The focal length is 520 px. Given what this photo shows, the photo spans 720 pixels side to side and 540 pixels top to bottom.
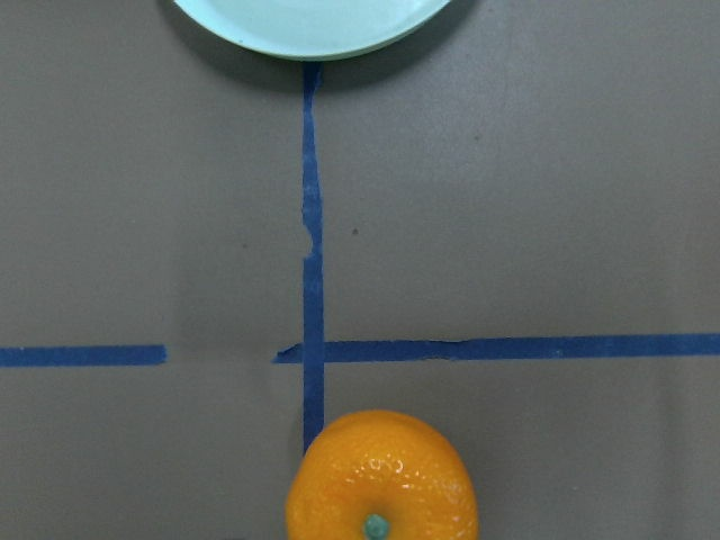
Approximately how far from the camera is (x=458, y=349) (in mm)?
242

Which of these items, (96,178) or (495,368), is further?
(96,178)

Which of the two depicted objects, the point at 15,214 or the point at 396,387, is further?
the point at 15,214

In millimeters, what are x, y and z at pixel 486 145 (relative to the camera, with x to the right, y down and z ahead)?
(61, -59, 252)

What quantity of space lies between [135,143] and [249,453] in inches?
6.53

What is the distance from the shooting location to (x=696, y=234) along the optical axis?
0.783ft

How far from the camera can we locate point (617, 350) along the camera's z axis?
23.6 centimetres

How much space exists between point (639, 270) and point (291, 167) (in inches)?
6.75

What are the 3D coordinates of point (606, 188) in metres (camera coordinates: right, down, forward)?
(0.115, -0.038, 0.245)

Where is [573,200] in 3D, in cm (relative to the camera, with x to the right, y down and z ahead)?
(10.0, -3.2, 24.5)

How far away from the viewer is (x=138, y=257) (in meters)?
0.260

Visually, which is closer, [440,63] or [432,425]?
[432,425]

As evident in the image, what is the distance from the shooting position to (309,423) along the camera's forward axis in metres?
0.243

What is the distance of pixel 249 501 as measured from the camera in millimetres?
242

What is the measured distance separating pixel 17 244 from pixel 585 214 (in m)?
0.283

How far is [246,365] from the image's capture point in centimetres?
24.9

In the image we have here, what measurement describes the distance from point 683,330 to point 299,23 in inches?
9.22

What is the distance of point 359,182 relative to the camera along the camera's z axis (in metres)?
0.255

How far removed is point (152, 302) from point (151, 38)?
0.139m

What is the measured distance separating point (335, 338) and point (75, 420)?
134 millimetres

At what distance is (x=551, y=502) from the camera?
9.07 inches
